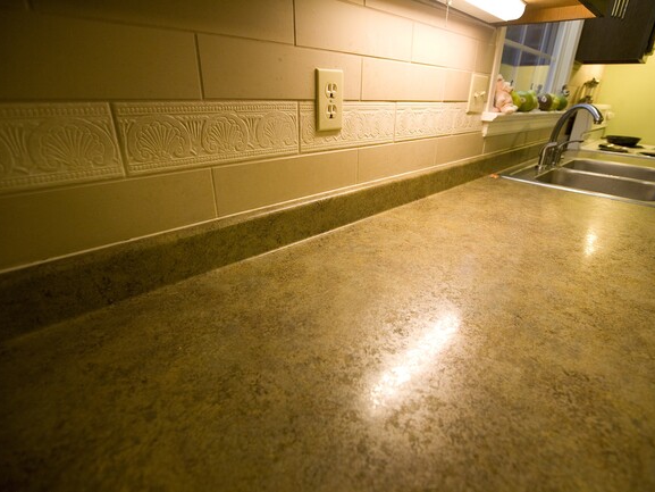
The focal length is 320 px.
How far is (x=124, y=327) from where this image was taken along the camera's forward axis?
0.44 metres

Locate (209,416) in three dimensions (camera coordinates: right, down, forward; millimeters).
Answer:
(-115, 167, 318)

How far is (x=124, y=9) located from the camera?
41 centimetres

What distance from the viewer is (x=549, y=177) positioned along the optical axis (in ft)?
4.70

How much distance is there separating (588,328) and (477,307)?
0.15m

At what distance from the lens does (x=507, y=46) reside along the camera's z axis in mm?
1444

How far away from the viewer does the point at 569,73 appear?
1.76 metres

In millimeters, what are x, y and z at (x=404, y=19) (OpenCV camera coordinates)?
(181, -524, 728)

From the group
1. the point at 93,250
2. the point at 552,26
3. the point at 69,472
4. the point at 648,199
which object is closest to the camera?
the point at 69,472

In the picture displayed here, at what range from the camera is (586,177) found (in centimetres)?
140

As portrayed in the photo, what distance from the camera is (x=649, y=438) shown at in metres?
0.28

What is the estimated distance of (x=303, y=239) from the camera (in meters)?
0.71

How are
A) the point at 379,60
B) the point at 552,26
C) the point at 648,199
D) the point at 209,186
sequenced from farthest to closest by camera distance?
the point at 552,26
the point at 648,199
the point at 379,60
the point at 209,186

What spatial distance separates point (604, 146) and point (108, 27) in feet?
8.95

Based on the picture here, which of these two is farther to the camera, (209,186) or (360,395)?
(209,186)

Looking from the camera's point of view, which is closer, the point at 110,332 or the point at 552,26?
the point at 110,332

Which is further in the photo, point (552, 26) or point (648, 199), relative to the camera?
point (552, 26)

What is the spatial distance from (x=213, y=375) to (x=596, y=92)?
3.54 m

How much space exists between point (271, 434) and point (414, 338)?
21cm

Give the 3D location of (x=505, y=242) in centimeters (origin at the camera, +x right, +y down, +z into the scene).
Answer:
(40, -1, 69)

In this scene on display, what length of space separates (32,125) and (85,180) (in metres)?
0.08

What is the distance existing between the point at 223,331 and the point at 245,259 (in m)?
0.20

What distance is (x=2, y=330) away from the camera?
1.34 feet
